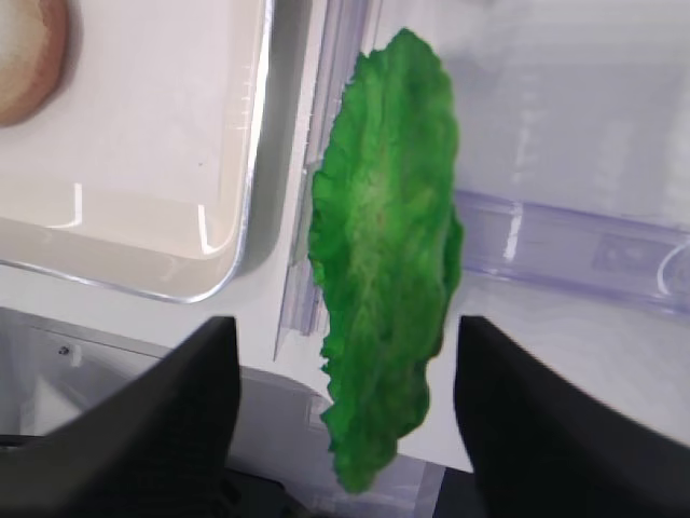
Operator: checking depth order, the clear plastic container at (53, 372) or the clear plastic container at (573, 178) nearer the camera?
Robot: the clear plastic container at (573, 178)
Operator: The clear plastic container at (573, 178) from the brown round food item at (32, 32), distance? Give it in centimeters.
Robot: about 21.7 cm
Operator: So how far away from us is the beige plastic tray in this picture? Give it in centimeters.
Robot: about 23.1 cm
